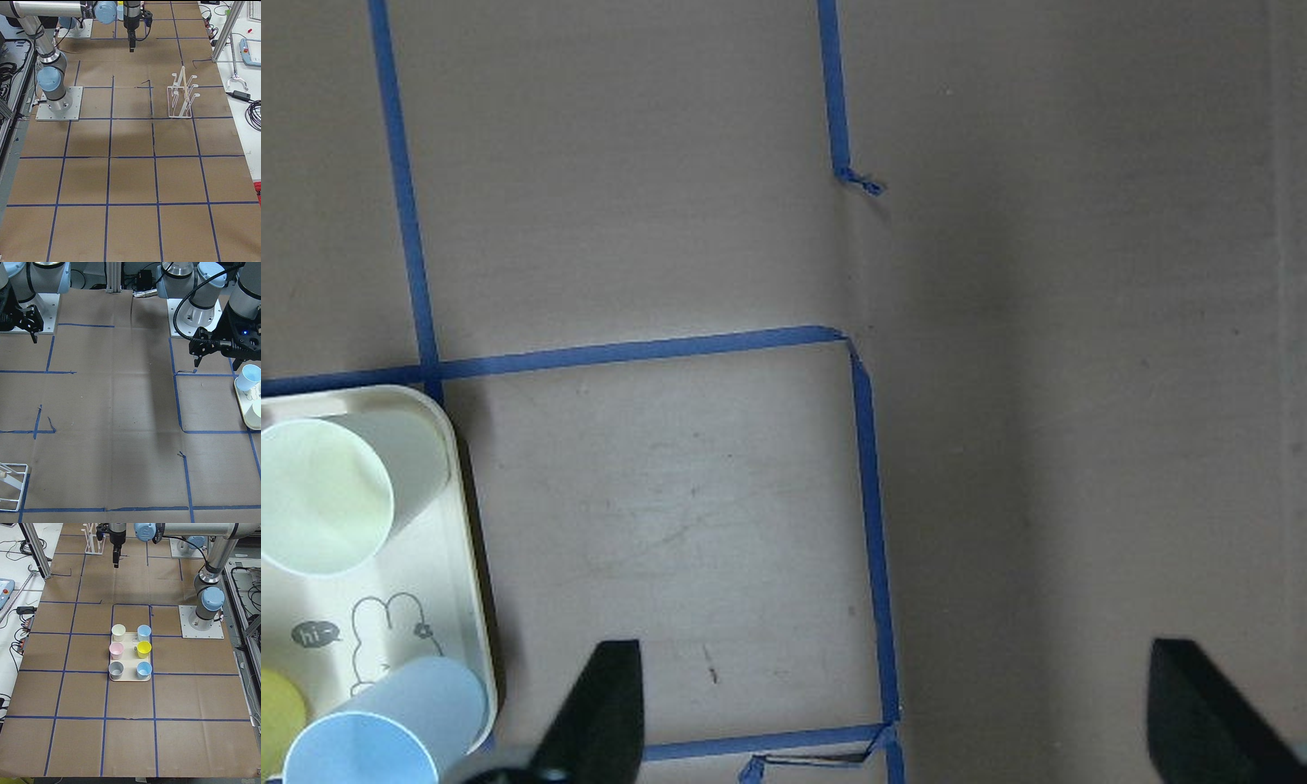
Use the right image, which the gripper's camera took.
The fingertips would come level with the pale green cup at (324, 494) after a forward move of 29.5cm.
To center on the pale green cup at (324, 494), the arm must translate left.
